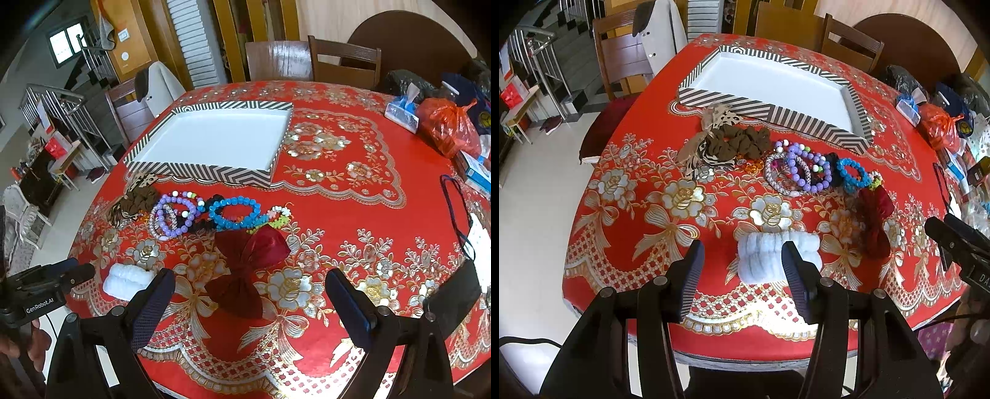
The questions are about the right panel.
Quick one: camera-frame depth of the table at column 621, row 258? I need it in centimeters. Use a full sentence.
The table at column 621, row 258 lies at roughly 17.0 centimeters from the camera.
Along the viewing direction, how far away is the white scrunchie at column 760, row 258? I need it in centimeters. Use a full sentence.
The distance from the camera to the white scrunchie at column 760, row 258 is 15.7 centimeters.
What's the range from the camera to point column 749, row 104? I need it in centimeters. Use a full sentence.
Point column 749, row 104 is at a depth of 24.8 centimeters.
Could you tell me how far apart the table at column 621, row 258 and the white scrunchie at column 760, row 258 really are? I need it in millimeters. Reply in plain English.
Straight-line distance, the table at column 621, row 258 to the white scrunchie at column 760, row 258: 149 millimeters.
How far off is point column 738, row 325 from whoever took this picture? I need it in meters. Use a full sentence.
The distance between the lens and point column 738, row 325 is 0.160 meters.
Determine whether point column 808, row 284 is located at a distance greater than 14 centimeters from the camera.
no
